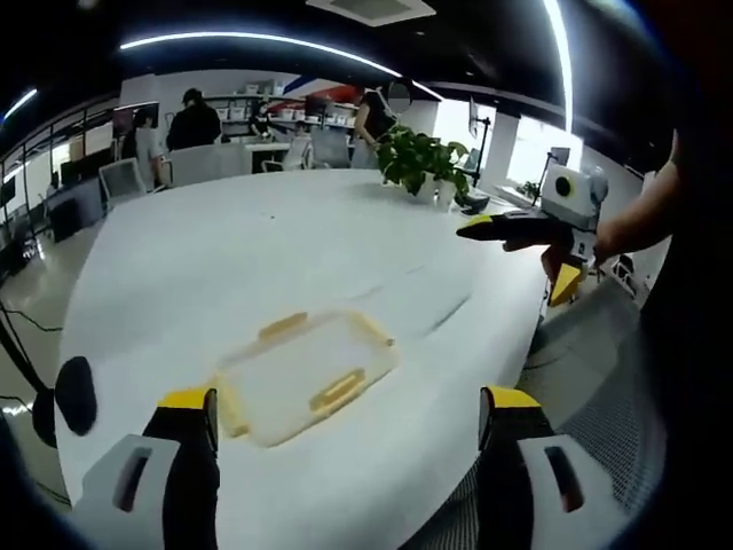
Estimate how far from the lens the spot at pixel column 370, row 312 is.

12.8 inches

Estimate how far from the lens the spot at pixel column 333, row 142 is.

106.6 inches

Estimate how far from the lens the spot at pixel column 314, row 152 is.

99.0 inches

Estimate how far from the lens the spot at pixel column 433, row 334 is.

12.1 inches

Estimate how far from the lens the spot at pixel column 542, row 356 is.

11.5 inches

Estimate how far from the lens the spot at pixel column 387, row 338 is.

11.1 inches

